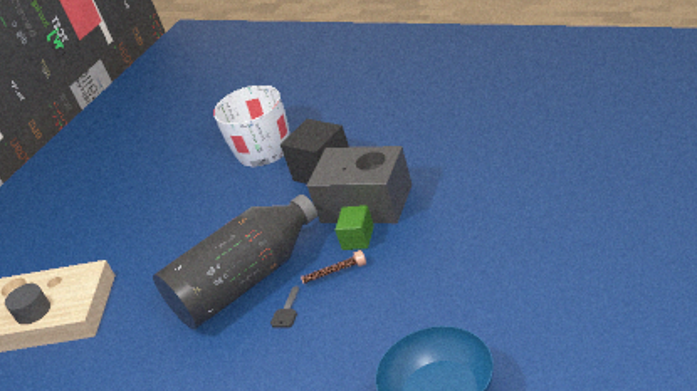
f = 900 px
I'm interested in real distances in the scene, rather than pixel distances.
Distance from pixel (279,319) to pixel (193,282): 4 inches
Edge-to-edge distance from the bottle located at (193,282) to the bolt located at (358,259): 1 inch
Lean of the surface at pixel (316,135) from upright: 89°
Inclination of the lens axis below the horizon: 36°
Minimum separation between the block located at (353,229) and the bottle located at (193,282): 1 inch
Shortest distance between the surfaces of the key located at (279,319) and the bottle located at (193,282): 1 inch
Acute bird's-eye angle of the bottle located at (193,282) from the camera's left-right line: 40°
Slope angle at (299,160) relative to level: 90°
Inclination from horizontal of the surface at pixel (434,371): 1°
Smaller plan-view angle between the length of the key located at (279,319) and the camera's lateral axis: 75°
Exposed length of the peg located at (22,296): 1 inch
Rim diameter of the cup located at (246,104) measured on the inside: 3 inches
